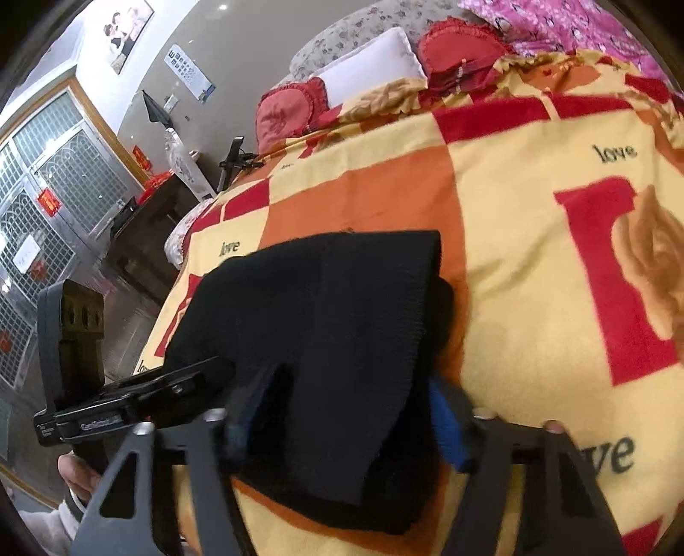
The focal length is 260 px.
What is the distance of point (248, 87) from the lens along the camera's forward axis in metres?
1.069

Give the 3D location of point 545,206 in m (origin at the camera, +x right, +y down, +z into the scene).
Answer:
(0.146, -0.062, 0.144)

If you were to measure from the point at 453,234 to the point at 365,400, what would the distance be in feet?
0.451

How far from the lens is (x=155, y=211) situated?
1.399 meters

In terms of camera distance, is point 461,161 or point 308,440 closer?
point 308,440

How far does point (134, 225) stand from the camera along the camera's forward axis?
1.263 metres

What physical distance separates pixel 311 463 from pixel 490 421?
2.82 inches

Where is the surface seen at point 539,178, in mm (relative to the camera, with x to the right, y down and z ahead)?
(161, -94, 160)

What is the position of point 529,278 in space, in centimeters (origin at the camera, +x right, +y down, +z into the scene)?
(10.8, -0.8, 12.7)

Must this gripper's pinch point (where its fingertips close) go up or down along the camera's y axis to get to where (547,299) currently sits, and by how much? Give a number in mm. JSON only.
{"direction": "up", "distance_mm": 32}

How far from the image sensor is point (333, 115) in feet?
2.215

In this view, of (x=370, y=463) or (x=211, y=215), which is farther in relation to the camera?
(x=211, y=215)

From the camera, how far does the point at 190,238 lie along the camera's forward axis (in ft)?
1.559

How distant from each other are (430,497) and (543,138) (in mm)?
301

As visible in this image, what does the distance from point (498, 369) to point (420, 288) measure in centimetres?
6.0

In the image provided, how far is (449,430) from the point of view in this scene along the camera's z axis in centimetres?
7.5

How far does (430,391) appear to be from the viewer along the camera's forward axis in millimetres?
98

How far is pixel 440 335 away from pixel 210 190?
1670 mm

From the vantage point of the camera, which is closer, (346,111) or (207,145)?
(346,111)

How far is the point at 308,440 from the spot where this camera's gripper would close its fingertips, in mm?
45

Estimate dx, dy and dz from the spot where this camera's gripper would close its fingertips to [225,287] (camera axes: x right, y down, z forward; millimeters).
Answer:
(-79, -39, 27)

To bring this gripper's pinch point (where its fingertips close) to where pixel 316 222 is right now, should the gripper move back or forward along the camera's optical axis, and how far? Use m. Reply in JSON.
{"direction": "forward", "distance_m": 0.152}

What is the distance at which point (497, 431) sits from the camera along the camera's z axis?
65 millimetres

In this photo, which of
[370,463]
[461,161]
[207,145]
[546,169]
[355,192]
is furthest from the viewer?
[207,145]

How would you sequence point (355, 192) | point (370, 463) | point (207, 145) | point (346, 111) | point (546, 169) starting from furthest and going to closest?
point (207, 145)
point (346, 111)
point (355, 192)
point (546, 169)
point (370, 463)

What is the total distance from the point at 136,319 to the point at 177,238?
1.213m

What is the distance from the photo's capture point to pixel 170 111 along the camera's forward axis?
127.0cm
